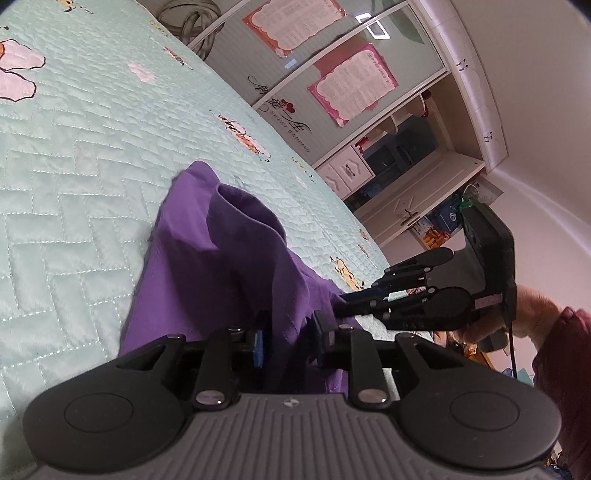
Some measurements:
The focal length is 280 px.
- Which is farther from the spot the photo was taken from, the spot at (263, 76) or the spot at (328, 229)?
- the spot at (263, 76)
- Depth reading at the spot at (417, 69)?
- 173 cm
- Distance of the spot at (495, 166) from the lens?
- 240 cm
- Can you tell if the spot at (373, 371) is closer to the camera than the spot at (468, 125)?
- yes
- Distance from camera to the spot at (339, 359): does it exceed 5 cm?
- yes
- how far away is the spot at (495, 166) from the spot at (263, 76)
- 267 cm
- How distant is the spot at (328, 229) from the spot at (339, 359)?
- 51 cm
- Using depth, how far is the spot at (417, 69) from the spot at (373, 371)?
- 247 cm
